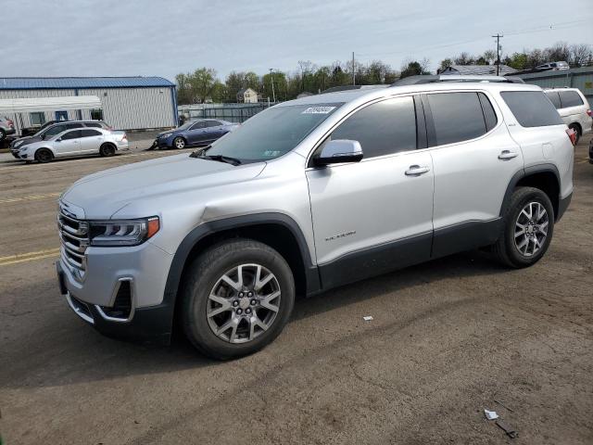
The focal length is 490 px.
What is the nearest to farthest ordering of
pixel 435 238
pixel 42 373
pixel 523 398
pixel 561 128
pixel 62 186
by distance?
pixel 523 398 → pixel 42 373 → pixel 435 238 → pixel 561 128 → pixel 62 186

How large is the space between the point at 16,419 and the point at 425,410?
2.38 m

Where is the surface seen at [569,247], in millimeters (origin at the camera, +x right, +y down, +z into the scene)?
(3158, 284, 5695)

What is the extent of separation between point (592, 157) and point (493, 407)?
32.7ft

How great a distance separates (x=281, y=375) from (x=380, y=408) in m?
0.70

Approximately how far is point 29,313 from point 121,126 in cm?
4235

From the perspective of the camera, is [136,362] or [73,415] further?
[136,362]

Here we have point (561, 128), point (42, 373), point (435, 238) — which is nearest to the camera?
point (42, 373)

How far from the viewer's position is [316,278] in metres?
3.65

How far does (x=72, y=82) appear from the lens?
43406 mm

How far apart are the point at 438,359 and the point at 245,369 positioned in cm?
131

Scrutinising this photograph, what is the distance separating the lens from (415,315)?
4012 mm

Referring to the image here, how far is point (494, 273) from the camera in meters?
4.89

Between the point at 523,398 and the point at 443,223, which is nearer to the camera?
the point at 523,398

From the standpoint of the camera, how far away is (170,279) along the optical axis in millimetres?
3096

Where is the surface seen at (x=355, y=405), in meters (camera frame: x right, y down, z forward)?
(0.34, 1.06, 2.86)

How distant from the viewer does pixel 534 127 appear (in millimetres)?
4938

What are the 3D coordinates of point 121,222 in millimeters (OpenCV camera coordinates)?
(-1077, 3, 3035)

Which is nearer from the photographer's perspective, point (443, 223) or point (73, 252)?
point (73, 252)

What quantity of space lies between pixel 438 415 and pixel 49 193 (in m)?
11.4

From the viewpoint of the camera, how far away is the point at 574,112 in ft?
51.4

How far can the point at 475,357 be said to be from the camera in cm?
333

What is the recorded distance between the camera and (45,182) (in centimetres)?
1419
